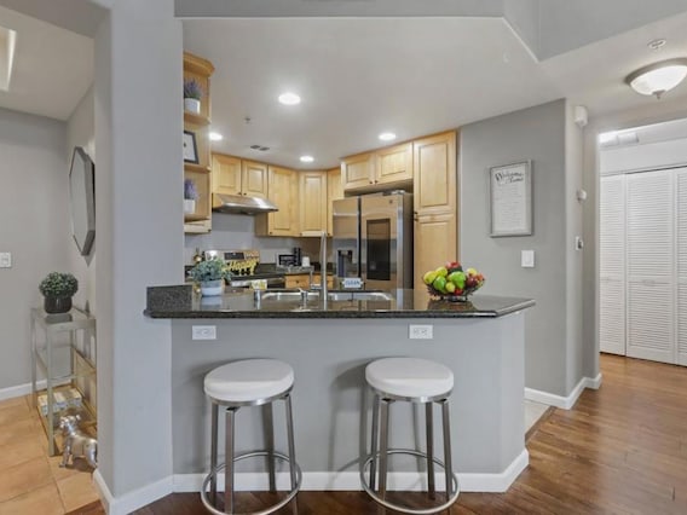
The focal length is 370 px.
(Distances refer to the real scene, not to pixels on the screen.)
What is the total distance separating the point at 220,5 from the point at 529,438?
3088mm

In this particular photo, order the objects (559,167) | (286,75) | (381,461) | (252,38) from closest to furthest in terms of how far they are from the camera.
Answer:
(381,461), (252,38), (286,75), (559,167)

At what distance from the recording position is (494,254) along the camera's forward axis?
10.7 feet

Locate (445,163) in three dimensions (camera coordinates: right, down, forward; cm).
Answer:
(98, -90, 358)

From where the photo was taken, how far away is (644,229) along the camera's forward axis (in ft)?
13.6

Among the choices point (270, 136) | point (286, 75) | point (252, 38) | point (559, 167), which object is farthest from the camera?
point (270, 136)

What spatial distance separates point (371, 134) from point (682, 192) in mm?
3236

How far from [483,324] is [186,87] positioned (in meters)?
2.06

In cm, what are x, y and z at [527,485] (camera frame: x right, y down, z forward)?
(94, 117, 193)

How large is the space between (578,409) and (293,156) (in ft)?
12.1

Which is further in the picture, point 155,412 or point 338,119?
point 338,119

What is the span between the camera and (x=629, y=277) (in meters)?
4.25

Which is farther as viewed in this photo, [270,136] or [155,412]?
[270,136]

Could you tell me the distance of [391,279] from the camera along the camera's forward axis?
3879 mm

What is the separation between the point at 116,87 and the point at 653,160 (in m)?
4.96

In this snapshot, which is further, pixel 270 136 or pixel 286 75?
pixel 270 136

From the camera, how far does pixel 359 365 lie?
184cm

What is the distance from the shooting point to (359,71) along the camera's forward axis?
7.63 feet

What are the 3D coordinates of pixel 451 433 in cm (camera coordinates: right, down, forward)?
(54, 88, 186)

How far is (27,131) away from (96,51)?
1844mm

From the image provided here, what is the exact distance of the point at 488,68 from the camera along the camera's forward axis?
2.35 metres

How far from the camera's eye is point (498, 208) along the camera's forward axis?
10.5 feet

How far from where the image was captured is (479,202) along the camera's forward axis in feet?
10.9
